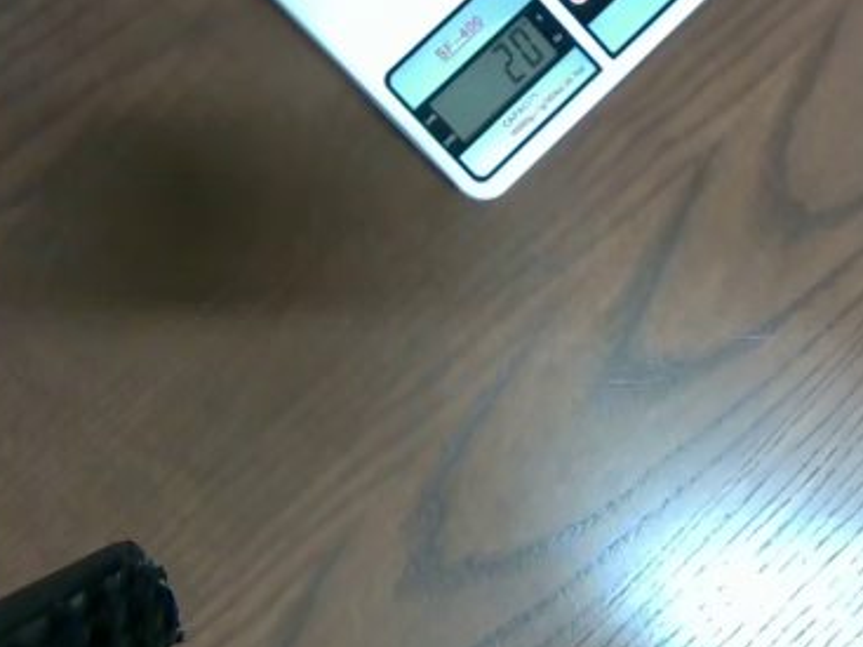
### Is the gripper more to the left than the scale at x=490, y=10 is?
no

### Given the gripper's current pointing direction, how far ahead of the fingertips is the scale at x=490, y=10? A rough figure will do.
About 0.25 m.

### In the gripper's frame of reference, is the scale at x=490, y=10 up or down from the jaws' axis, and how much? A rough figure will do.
Up by 0.05 m.

